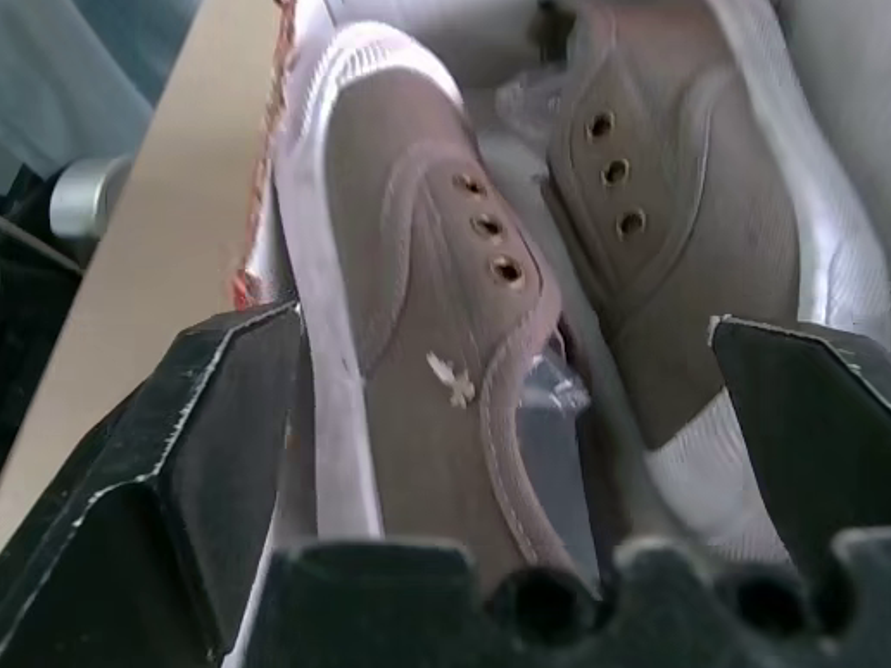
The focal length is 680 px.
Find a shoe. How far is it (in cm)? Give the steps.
Pixel: (705, 202)
Edge pixels: (597, 312), (864, 212)
Span in the image = √((864 - 597)² + (312 - 212)²) = 285 px
Real span ≈ 6.1 cm
Distance = focal length · real span / span in the image = 680 · 6.1 / 285 = 14.6 cm
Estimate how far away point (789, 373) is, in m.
0.08
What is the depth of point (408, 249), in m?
0.14
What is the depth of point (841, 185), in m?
0.14
